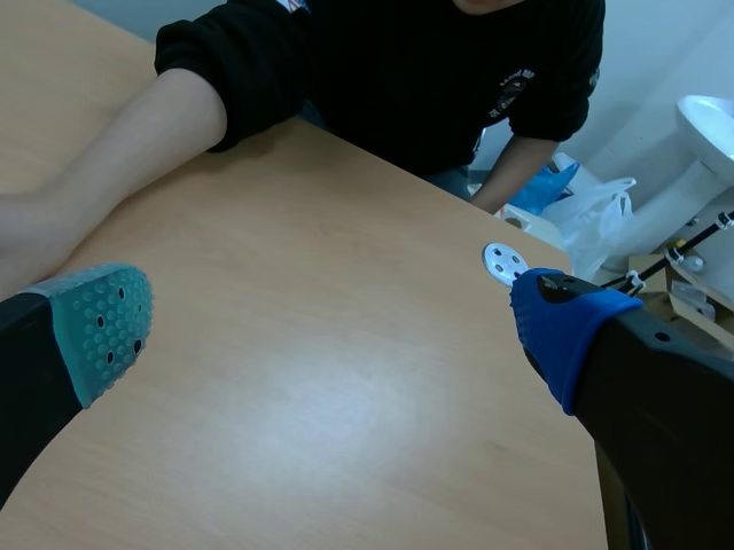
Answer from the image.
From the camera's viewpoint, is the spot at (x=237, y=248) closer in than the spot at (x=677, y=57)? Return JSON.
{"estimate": true}
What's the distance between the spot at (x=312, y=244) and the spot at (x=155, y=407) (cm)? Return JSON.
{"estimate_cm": 23.3}
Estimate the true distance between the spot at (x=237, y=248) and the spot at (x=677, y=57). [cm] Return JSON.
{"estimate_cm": 235.6}
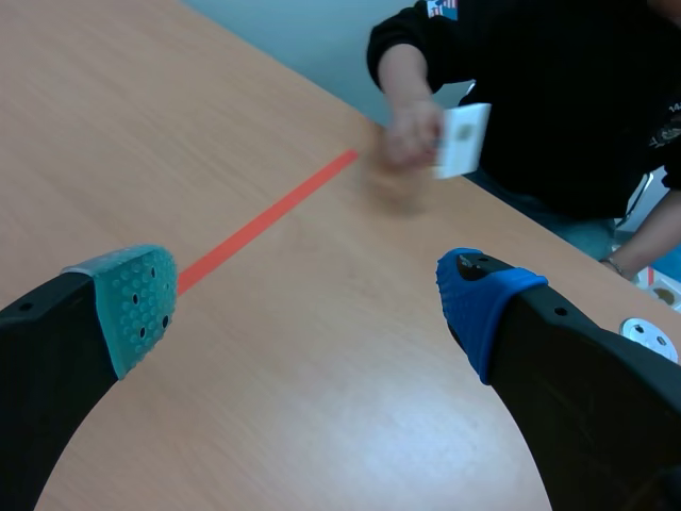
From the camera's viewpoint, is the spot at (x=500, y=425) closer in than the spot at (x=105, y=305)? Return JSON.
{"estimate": false}
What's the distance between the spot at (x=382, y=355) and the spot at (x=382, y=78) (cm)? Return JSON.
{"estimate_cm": 43.3}
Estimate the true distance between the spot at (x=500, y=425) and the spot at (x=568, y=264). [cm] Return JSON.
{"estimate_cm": 28.2}
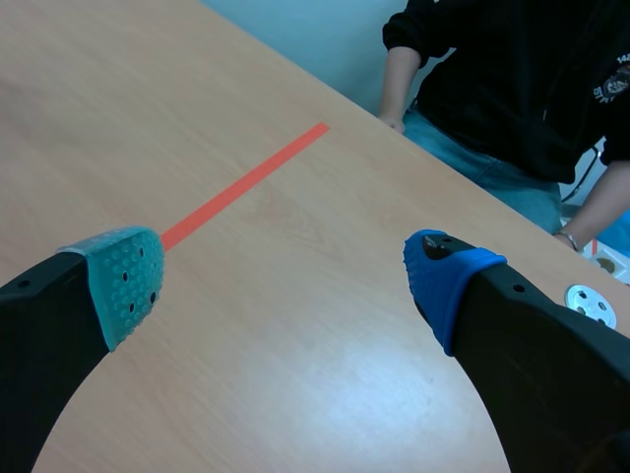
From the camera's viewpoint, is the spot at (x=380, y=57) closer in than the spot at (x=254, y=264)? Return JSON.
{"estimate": false}
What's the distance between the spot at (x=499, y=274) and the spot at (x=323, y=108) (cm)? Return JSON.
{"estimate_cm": 58.2}
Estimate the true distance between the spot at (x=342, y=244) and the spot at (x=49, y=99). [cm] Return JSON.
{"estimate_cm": 42.3}
